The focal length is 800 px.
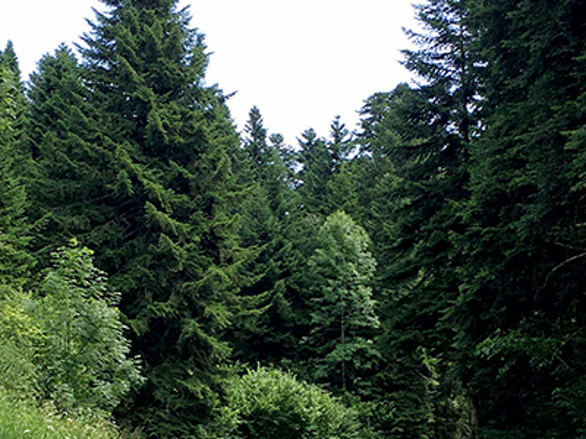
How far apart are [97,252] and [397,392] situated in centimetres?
2546

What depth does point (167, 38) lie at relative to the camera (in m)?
32.8

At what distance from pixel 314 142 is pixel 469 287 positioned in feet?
185

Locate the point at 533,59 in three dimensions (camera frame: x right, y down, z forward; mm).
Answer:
(5036, -3283, 17942)

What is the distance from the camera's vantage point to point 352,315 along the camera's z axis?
52622mm

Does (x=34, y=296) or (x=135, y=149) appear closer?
(x=34, y=296)

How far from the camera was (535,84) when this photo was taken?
17.7 m

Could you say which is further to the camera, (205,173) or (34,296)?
(205,173)

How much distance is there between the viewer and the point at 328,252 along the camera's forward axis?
53.5m

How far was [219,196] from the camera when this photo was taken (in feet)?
106

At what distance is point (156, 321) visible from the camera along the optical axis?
3026 centimetres

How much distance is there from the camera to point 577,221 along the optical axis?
17614 millimetres

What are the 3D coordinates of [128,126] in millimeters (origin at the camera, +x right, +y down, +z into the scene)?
(-6536, -3573, 32029)

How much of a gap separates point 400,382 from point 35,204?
24.6m

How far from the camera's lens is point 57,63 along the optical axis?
52757mm

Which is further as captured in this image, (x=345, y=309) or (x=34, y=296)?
(x=345, y=309)

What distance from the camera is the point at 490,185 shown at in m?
19.1

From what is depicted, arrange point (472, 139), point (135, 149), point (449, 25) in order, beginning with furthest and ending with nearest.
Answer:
point (135, 149) > point (449, 25) > point (472, 139)

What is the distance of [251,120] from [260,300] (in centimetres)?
4286

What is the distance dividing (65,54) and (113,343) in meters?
37.0

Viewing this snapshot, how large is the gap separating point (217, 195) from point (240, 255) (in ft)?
8.54

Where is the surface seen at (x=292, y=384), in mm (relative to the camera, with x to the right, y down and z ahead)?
(-59, 9032, 43059)

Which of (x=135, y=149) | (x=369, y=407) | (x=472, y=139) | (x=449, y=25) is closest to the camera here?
(x=472, y=139)
